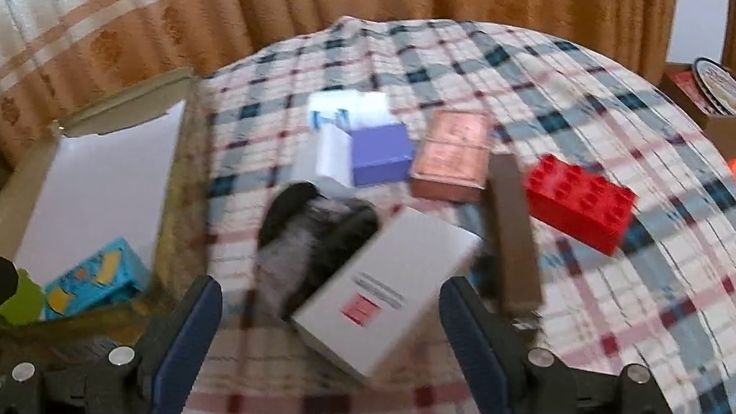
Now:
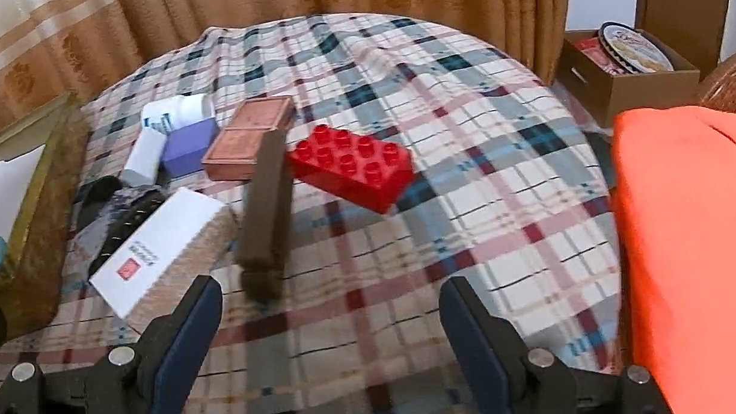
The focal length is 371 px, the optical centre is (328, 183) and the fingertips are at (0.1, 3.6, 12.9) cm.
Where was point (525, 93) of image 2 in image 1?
[699, 145]
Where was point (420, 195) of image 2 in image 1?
[640, 240]
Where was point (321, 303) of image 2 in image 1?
[578, 348]
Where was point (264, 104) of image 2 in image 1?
[462, 117]
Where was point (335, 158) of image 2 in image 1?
[572, 194]
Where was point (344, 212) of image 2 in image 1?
[575, 251]
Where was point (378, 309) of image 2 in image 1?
[630, 354]
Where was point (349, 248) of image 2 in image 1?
[590, 290]
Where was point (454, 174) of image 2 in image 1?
[664, 222]
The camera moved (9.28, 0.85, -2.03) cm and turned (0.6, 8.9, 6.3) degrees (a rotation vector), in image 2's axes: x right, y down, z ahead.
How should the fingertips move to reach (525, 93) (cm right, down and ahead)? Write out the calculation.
Match in image 1: (699, 145)
Lens distortion: too large to triangulate
Depth ≈ 21.1 cm
Right of the camera ≈ 12.8 cm
Down from the camera ≈ -5.8 cm
Offset = (right, down, depth) - fingertips = (12.8, -5.8, 21.1) - (0.1, 3.6, 12.9) = (12.7, -9.4, 8.2) cm
Between the fingers? no
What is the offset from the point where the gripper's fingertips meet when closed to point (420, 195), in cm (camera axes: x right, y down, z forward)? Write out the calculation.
Match in image 1: (640, 240)
Lens distortion: too large to triangulate
Depth ≈ 17.9 cm
Right of the camera ≈ 4.6 cm
Down from the camera ≈ 0.6 cm
Offset = (right, down, depth) - fingertips = (4.6, 0.6, 17.9) - (0.1, 3.6, 12.9) = (4.5, -3.0, 5.0) cm
Between the fingers? no
